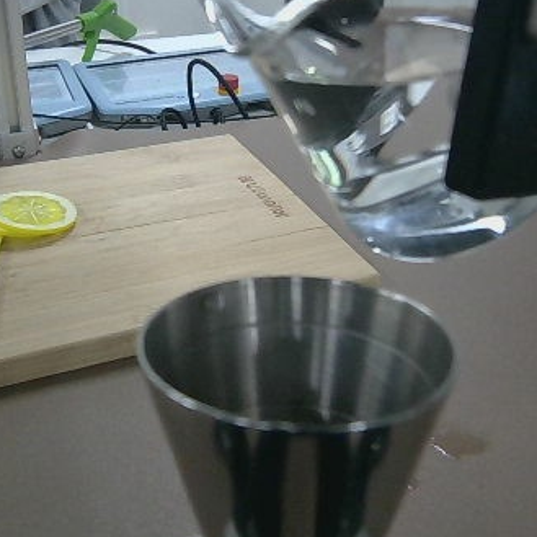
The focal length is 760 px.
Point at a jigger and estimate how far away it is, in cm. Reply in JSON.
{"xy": [299, 389], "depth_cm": 19.2}
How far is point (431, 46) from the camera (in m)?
0.124
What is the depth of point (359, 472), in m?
0.133
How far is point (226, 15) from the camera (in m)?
0.131
